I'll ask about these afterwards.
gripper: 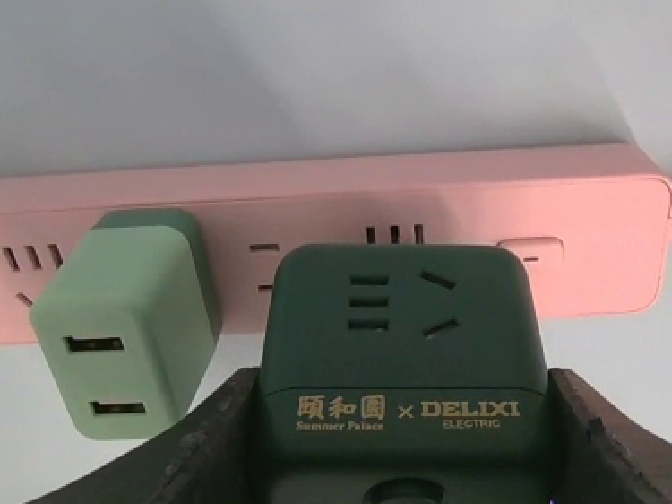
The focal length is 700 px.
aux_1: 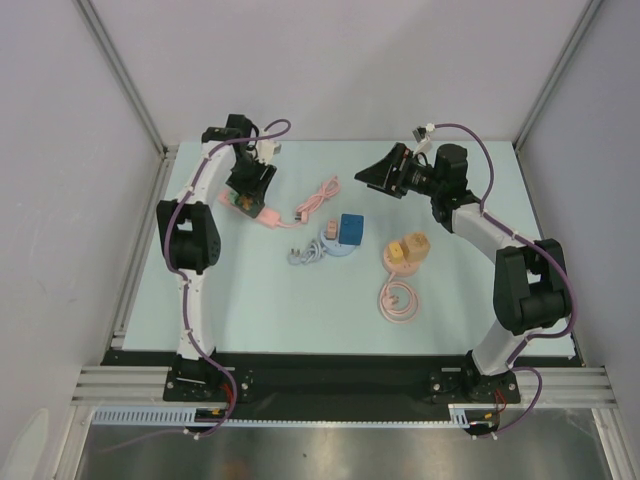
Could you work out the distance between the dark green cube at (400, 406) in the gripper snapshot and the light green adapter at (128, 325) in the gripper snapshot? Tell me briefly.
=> approx 7.4 centimetres
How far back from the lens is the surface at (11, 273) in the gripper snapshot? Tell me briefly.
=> Somewhere near 21.2 centimetres.
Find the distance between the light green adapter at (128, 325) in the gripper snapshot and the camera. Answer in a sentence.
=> The camera is 16.8 centimetres from the light green adapter at (128, 325) in the gripper snapshot.
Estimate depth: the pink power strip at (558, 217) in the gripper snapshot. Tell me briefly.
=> Estimated at 19.1 centimetres.
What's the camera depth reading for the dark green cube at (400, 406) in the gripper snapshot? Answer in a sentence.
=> It's roughly 12.4 centimetres from the lens.
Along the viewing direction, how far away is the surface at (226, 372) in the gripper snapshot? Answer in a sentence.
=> It's roughly 25.2 centimetres from the lens.
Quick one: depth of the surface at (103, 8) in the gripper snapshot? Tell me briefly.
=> 19.7 centimetres or so.
